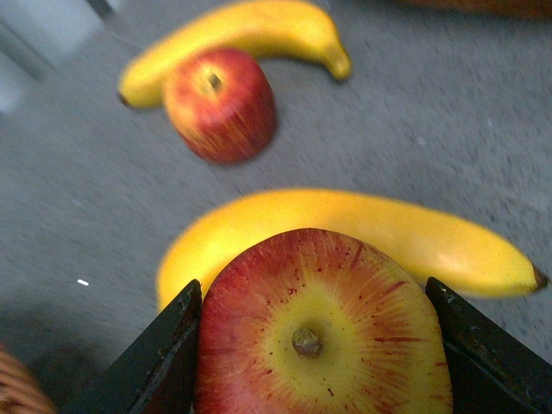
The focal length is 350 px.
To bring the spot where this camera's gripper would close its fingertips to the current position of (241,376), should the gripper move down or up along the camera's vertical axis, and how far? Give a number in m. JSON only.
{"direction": "down", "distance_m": 0.018}

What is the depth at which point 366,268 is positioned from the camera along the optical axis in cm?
8.2

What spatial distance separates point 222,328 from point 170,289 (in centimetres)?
11.5

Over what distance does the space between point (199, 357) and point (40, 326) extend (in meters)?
0.21

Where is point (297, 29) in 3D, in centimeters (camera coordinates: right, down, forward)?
(1.6, -13.4, 25.1)

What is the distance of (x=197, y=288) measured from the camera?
0.282 ft

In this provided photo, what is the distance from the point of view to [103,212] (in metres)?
0.27

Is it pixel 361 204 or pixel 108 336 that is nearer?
pixel 361 204

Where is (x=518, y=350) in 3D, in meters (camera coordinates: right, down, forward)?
(0.049, 0.028, 0.068)

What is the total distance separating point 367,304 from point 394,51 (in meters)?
0.23

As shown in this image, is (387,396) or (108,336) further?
(108,336)

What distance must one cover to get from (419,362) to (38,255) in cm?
28.9

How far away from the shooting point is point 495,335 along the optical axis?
7.2 cm

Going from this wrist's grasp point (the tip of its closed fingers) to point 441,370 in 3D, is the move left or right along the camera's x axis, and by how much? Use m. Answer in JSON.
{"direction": "right", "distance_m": 0.026}

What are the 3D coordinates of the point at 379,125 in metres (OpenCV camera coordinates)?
(0.069, -0.057, 0.227)

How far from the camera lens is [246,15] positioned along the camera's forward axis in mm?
264

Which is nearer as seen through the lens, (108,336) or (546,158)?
(546,158)

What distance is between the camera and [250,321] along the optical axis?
8.0cm

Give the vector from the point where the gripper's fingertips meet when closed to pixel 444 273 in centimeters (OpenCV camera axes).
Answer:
(6.3, 0.8, 4.7)

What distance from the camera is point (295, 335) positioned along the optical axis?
77mm

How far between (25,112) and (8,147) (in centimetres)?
4.8

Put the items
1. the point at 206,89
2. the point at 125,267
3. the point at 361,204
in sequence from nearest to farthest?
1. the point at 361,204
2. the point at 206,89
3. the point at 125,267

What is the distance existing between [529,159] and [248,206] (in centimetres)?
15.7

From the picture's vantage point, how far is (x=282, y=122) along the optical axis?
253 mm

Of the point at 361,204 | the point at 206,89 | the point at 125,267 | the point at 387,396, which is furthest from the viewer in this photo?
the point at 125,267

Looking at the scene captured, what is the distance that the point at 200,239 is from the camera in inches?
7.33

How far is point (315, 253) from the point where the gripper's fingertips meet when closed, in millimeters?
19
